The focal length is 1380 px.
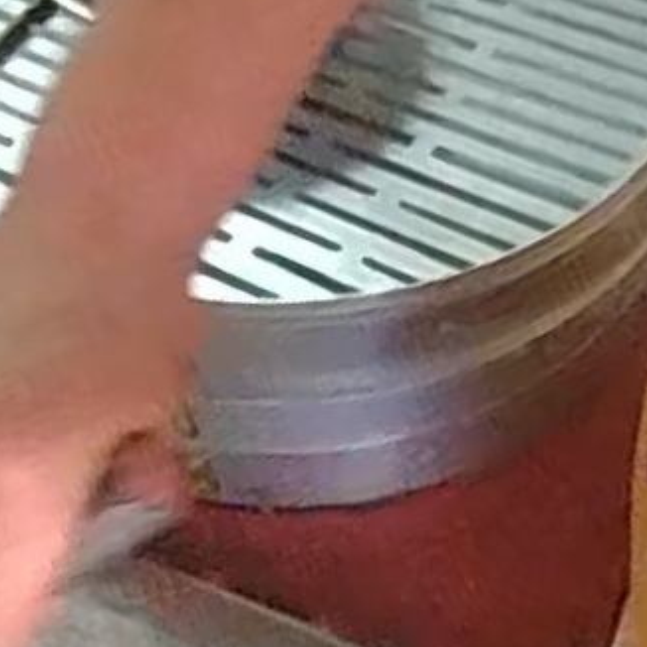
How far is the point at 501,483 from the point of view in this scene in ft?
2.37

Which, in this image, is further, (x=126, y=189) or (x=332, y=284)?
(x=332, y=284)

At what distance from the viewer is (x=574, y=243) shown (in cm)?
60.7

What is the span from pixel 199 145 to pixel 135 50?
0.03m

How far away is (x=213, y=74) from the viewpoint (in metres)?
0.38

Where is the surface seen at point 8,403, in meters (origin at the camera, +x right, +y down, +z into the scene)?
(-0.080, 0.020, 0.356)

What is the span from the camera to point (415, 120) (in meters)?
0.67

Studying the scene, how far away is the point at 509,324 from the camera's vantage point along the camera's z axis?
625 millimetres

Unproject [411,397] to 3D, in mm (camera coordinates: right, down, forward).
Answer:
(40, 34, 636)

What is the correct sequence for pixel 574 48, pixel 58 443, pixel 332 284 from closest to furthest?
pixel 58 443, pixel 332 284, pixel 574 48

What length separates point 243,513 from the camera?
0.71 meters

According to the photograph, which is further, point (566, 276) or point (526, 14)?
point (526, 14)

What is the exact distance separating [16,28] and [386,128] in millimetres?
206

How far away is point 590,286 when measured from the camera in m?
0.64

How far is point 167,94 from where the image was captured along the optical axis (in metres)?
0.37

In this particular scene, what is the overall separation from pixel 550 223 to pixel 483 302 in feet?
0.19

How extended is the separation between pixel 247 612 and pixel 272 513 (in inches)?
2.60

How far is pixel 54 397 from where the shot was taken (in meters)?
0.36

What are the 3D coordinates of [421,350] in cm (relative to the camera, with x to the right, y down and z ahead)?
(4.4, 1.2, 61.4)

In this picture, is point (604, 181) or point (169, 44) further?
point (604, 181)

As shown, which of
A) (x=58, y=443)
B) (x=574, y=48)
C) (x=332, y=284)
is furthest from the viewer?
(x=574, y=48)

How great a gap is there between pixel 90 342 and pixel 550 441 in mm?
399

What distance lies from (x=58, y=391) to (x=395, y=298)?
0.26 m
